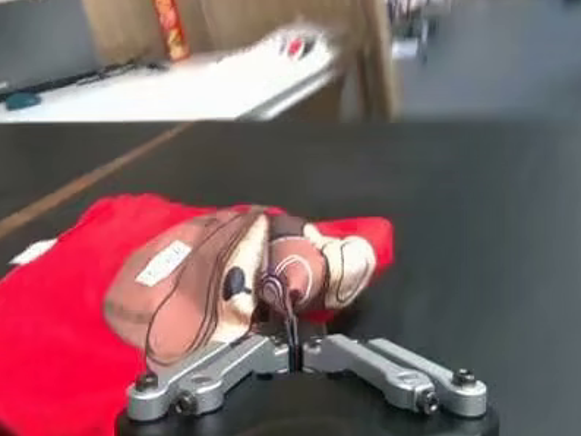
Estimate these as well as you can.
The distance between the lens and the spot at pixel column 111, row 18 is 1746mm.
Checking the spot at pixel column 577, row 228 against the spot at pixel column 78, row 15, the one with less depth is the spot at pixel column 577, row 228.
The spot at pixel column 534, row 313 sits 204mm from the camera.
